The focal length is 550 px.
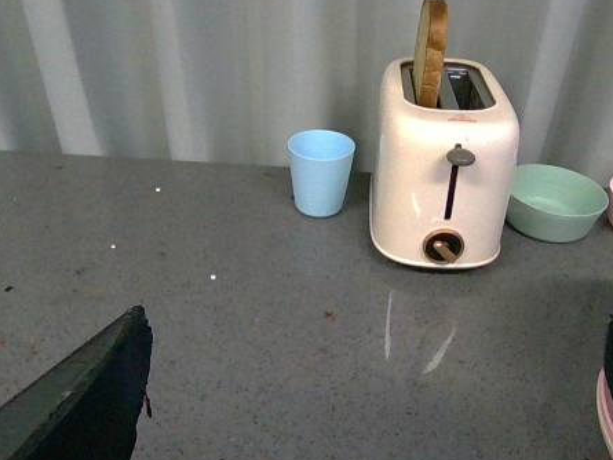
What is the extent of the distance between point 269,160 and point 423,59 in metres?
0.299

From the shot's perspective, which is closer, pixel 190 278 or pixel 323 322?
pixel 323 322

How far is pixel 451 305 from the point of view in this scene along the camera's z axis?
0.529 meters

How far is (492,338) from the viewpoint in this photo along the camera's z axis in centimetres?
49.3

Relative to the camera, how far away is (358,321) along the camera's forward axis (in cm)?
50.7

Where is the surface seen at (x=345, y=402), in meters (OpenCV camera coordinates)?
(0.030, 0.134, 0.431)

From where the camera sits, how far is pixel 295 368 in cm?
46.1

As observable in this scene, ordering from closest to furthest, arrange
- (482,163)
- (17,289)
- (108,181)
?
(482,163) < (17,289) < (108,181)

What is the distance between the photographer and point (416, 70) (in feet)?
1.851

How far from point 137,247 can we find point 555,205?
513 mm

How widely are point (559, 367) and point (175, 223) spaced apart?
42.8 centimetres

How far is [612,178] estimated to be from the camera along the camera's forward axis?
0.700m

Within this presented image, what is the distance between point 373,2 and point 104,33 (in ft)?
1.124

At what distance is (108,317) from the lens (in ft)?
1.675

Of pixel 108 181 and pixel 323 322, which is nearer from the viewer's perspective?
pixel 323 322

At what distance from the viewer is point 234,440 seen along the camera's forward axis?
1.323ft

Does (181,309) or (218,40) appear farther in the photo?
(218,40)

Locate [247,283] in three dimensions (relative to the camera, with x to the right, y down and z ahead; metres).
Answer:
(-0.059, 0.053, 0.554)

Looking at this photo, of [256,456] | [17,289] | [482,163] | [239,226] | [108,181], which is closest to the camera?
[256,456]

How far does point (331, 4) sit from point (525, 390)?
1.541ft

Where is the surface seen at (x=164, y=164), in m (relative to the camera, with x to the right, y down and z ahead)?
(-0.197, -0.091, 0.770)

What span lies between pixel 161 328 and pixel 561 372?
34.9 cm

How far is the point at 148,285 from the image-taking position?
0.549 meters
